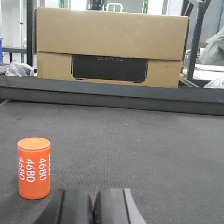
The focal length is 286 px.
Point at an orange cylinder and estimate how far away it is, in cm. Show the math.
Pixel: (34, 168)
Edges: (34, 137), (34, 199)
Apparent size = 199 - 137 = 62 px
Actual size: about 9.0 cm
Distance from the camera = focal length * actual size / apparent size = 286 * 9.0 / 62 = 41.5 cm
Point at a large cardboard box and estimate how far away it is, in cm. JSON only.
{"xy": [110, 46], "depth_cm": 90.0}
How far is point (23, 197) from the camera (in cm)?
42.0
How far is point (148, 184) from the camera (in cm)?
48.1
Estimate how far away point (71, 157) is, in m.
0.566
